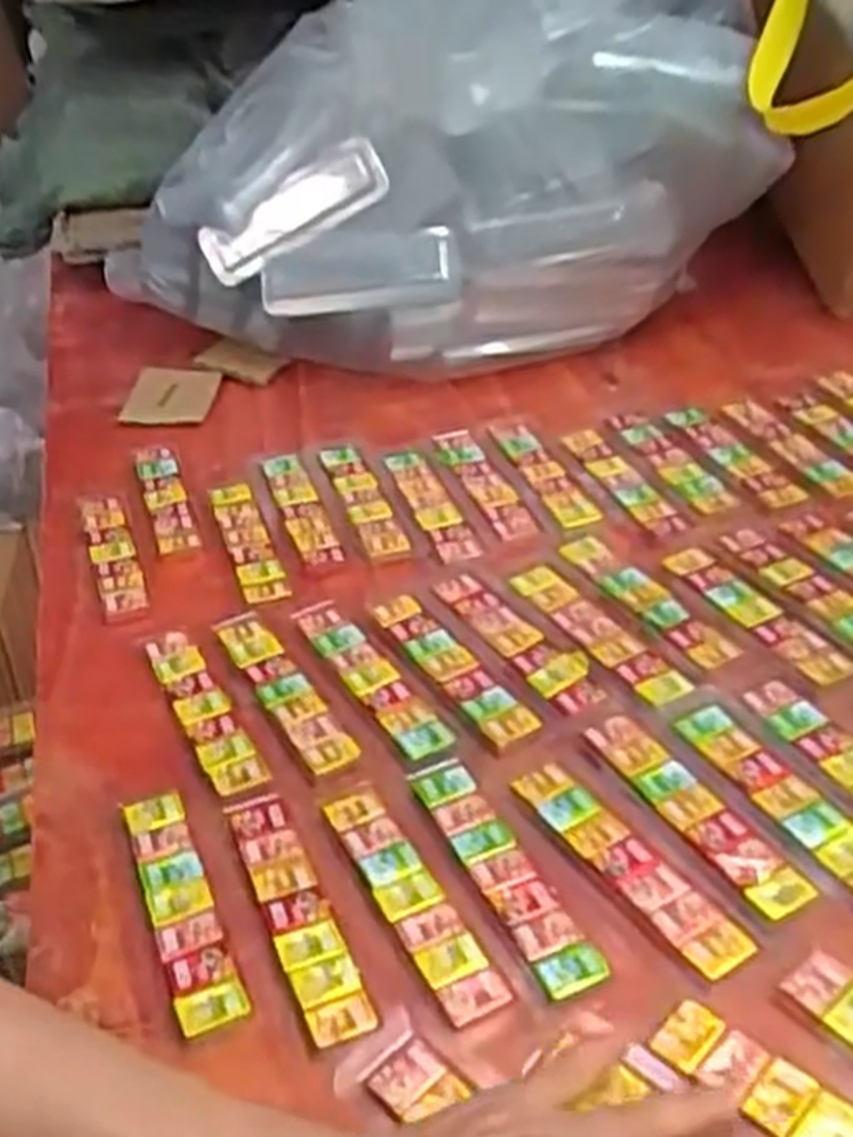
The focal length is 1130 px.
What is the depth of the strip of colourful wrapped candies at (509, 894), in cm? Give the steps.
Opposite edges: (433, 764), (585, 991)
Real size ≈ 11.4 cm
Apparent size = √((585 - 433)² + (991 - 764)²) = 273 px
Distance from the camera = focal length × real size / apparent size = 1130 × 11.4 / 273 = 47.2 cm
